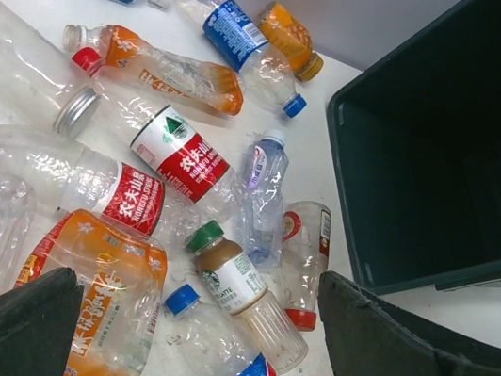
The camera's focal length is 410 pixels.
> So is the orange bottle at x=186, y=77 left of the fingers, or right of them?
Left.
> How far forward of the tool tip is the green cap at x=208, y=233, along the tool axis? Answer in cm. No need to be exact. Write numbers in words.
Eighteen centimetres.
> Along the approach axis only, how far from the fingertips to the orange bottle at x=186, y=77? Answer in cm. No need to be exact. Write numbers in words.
Thirty-four centimetres.
